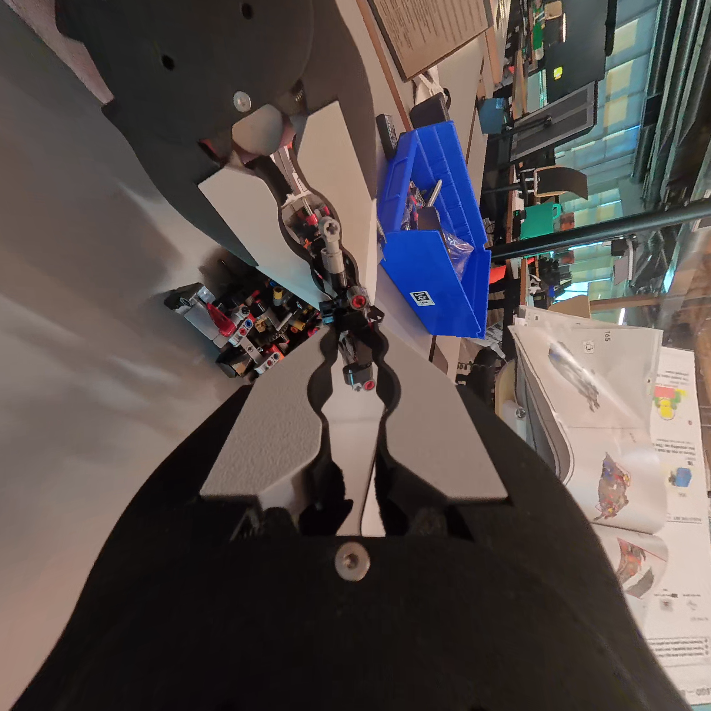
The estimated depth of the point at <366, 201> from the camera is 14.2 cm.
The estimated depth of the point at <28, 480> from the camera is 14.9 cm.
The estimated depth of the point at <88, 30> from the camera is 9.0 cm.
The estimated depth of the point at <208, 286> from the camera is 23.0 cm.
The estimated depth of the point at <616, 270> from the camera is 194.3 cm.
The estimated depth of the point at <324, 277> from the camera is 15.3 cm.
